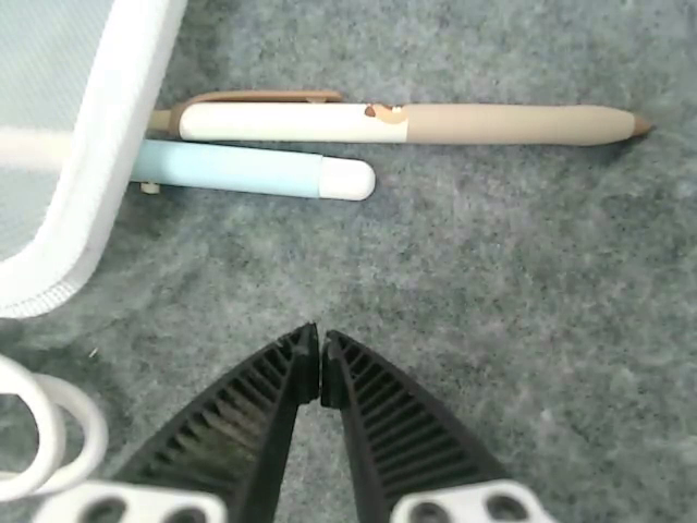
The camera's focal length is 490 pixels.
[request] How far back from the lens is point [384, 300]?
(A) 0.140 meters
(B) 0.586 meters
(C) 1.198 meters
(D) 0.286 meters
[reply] (A)
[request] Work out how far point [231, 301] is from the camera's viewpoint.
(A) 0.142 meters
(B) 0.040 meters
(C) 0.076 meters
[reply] (A)
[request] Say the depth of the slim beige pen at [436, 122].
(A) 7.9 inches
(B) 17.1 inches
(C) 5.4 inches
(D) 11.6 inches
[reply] (C)
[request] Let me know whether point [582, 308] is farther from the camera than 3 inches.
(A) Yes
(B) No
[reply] (A)
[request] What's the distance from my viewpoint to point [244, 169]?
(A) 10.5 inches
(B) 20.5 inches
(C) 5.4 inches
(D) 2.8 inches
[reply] (C)
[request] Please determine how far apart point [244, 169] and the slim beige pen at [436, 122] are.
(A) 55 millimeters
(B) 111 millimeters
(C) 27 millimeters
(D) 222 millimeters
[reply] (A)
